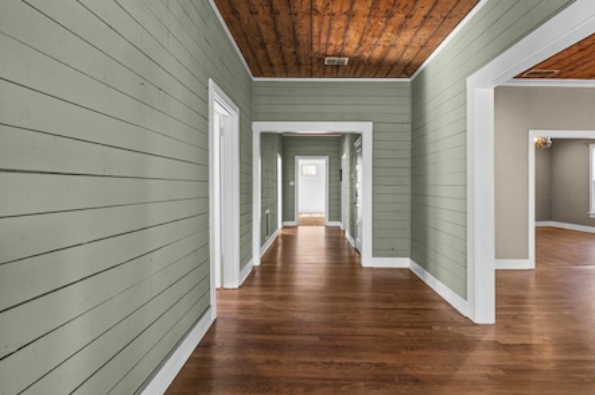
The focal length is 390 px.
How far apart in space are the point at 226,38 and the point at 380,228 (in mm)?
3285

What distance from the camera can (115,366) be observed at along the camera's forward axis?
1731 millimetres

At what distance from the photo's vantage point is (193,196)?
276 centimetres

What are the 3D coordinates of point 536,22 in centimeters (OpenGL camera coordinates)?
(148, 109, -228)

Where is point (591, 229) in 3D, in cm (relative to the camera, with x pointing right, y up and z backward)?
(689, -73, -892)

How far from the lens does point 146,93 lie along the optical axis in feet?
6.38

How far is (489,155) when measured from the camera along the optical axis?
10.7 feet

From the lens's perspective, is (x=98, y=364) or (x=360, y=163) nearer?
(x=98, y=364)

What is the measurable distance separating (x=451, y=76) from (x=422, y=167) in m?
1.38

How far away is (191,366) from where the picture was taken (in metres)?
2.66

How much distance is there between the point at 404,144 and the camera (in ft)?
17.8

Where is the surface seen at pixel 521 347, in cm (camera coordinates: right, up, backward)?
(167, -110, -291)

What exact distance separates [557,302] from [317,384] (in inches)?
117

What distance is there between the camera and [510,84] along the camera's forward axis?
5.61 m

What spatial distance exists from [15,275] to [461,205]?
3.43m

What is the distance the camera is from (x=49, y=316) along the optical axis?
126 cm

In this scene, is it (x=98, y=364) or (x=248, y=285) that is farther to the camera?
(x=248, y=285)

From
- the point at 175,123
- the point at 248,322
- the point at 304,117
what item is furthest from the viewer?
the point at 304,117

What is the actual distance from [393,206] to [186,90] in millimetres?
3715

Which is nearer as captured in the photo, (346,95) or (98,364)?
(98,364)

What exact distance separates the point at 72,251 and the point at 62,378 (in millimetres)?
417

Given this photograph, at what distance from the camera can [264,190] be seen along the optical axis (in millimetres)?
6824

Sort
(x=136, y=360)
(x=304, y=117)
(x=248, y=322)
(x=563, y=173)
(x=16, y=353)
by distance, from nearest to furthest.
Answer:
(x=16, y=353)
(x=136, y=360)
(x=248, y=322)
(x=304, y=117)
(x=563, y=173)
